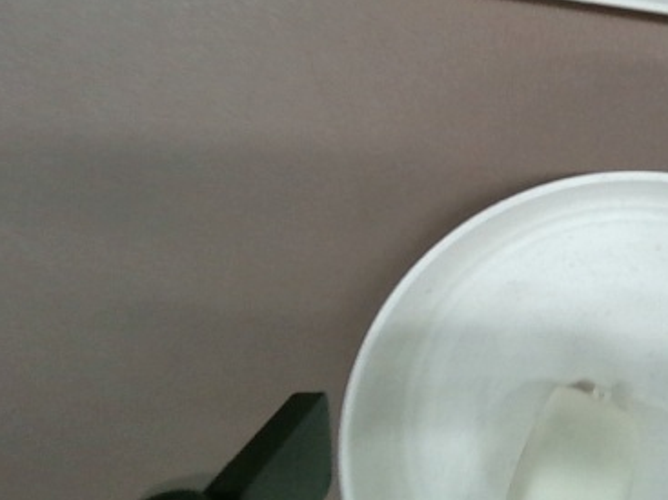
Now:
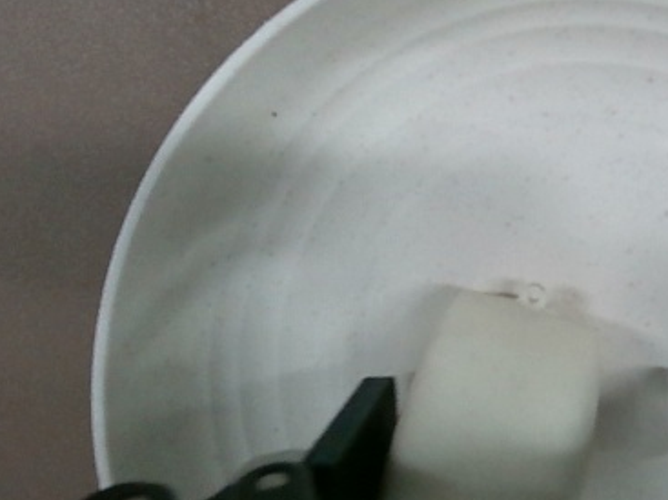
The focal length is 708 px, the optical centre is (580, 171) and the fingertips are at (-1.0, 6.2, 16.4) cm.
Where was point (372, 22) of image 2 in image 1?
[487, 233]
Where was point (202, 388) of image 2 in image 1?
[393, 458]
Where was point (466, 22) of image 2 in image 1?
[542, 224]
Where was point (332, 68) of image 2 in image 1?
[462, 260]
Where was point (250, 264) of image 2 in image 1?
[415, 378]
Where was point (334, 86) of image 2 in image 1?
[463, 268]
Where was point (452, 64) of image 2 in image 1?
[534, 247]
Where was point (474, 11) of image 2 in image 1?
[547, 219]
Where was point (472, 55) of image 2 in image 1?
[546, 241]
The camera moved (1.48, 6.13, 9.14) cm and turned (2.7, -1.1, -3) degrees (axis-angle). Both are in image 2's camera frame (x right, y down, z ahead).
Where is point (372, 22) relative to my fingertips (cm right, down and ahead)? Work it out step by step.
Same point in image 1: (487, 233)
Lens distortion: small
Without the rotation = (487, 233) rotated by (-2.7, 1.1, 3) degrees = (496, 262)
Parallax in y = 262 - 22 = 240 px
Pixels from centre = 262 - 171 = 91 px
Depth = (focal length · move down - pixels from centre · move ahead) / parallax = (708 · 6.13 - 91 · 9.14) / 240 = (4340.04 - 831.74) / 240 = 3508.3 / 240 = 14.6 cm
Right of the camera = (x - centre x) · depth / focal length = (372 - 580) · 14.6 / 708 = -4.3 cm
Down from the camera = (y - centre y) · depth / focal length = (22 - 171) · 14.6 / 708 = -3.1 cm
From the fingertips = (right, down, depth) - fingertips = (-4.3, -3.1, 14.6) - (-1.0, 6.2, 16.4) = (-3.3, -9.3, -1.8) cm
Between the fingers? no
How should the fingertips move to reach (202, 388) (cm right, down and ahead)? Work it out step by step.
Same point in image 1: (393, 458)
Lens distortion: small
Without the rotation = (393, 458) rotated by (-2.7, 1.1, 3) degrees = (388, 486)
Parallax in x = 388 - 202 = 186 px
Pixels from centre = 388 - 580 = -192 px
Depth = (focal length · move right - pixels from centre · move ahead) / parallax = (708 · 1.48 - (-192) · 9.14) / 186 = (1047.84 - (-1754.88)) / 186 = 2802.72 / 186 = 15.1 cm
Right of the camera ≈ -8.2 cm
Down from the camera ≈ 4.7 cm
From the fingertips = (right, down, depth) - fingertips = (-8.2, 4.7, 15.1) - (-1.0, 6.2, 16.4) = (-7.2, -1.5, -1.3) cm
Between the fingers? no
